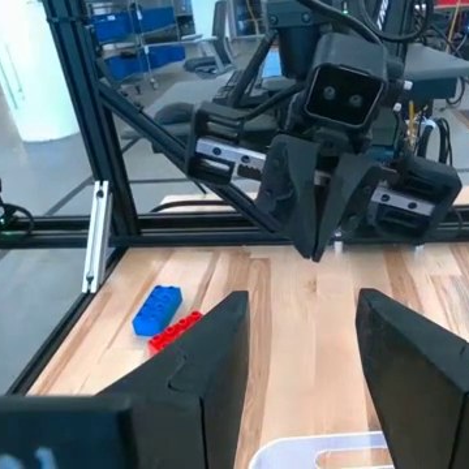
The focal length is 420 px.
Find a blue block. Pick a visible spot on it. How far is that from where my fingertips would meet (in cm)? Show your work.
Where the fingertips would meet: at (304, 308), depth ≈ 10.9 cm
Blue block: at (151, 319), depth ≈ 44.9 cm
Ahead = object depth - fingertip depth = 44.9 - 10.9 = 34.0 cm
Right of the fingertips ≈ -13.0 cm
Down from the fingertips ≈ 7.0 cm
Straight-line distance = √(ahead² + right² + down²) = √(34.0² + (-13.0)² + 7.0²) = 37.1 cm
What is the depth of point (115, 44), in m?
5.154
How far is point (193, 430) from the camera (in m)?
0.055
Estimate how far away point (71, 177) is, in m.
3.187
